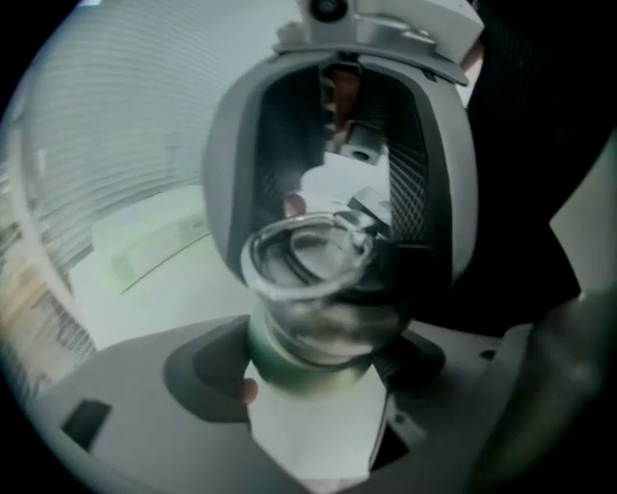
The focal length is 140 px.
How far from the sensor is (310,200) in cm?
58.3

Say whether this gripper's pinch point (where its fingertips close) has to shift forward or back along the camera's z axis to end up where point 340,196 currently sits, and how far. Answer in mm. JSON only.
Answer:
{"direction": "forward", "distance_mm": 728}

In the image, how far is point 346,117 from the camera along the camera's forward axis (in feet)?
0.327

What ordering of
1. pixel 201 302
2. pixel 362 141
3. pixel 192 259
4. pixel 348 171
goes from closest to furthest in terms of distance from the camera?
pixel 362 141 < pixel 201 302 < pixel 192 259 < pixel 348 171

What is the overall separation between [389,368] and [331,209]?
499 millimetres

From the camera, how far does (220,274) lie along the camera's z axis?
189 millimetres

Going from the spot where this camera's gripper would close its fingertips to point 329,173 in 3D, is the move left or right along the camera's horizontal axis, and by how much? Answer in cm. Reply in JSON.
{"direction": "right", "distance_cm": 10.9}

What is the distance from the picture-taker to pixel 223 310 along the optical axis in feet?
0.485

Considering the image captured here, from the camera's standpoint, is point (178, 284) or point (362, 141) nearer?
point (362, 141)

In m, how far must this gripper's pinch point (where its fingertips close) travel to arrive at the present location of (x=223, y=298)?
0.127

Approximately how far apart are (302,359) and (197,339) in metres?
0.037

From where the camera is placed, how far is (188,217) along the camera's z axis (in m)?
0.204

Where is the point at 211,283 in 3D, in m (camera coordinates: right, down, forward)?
(-0.134, 0.051, 0.173)

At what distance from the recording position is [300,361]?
45 mm

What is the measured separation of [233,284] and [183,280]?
0.076 metres

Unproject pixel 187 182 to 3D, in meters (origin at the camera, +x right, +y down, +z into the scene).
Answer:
(-0.430, -0.222, 0.399)

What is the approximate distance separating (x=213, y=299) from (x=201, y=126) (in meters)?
0.592

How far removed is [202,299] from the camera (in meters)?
0.151

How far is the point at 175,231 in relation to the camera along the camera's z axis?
18.6 centimetres

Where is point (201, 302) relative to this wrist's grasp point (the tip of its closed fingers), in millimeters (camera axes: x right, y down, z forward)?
(-140, 16, 38)

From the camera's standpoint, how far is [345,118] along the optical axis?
0.330 ft

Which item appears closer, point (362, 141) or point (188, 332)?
point (188, 332)

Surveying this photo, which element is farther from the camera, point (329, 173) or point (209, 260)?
point (329, 173)

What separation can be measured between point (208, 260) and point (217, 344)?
8.31 inches

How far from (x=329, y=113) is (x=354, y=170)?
817 mm

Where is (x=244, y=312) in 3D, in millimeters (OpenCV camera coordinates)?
(-76, 77, 152)

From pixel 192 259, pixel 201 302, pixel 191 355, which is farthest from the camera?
pixel 192 259
